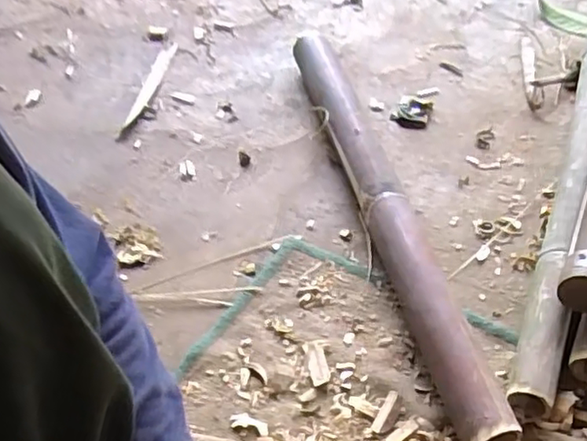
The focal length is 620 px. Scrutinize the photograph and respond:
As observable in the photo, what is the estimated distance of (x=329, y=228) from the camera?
74.1 centimetres

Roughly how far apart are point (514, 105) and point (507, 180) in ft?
0.51

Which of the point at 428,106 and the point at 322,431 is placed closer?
the point at 322,431

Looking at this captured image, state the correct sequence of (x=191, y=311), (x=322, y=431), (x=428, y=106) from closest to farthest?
1. (x=322, y=431)
2. (x=191, y=311)
3. (x=428, y=106)

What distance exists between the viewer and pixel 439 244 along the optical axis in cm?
69.9

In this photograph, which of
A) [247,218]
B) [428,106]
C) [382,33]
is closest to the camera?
[247,218]

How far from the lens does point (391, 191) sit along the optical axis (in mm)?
699

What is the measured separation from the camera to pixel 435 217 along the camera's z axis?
0.73 meters

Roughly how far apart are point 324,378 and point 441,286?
0.14 m

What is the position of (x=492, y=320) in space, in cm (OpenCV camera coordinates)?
(20.9, 10.3, 61.6)

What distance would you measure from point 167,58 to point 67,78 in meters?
0.14

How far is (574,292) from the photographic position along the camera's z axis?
0.54m

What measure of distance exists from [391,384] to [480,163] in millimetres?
335

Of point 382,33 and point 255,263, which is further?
point 382,33

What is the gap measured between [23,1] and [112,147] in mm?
415

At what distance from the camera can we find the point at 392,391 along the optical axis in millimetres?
571

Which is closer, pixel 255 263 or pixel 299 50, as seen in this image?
pixel 255 263

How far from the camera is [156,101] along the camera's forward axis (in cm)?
94.5

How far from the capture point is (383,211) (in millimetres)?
689

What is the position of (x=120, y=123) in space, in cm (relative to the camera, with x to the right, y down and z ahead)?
(-22.8, -12.6, 94.8)

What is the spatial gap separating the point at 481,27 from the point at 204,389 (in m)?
0.69

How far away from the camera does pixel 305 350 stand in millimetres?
628

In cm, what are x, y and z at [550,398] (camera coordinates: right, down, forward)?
(23.1, 15.8, 51.0)
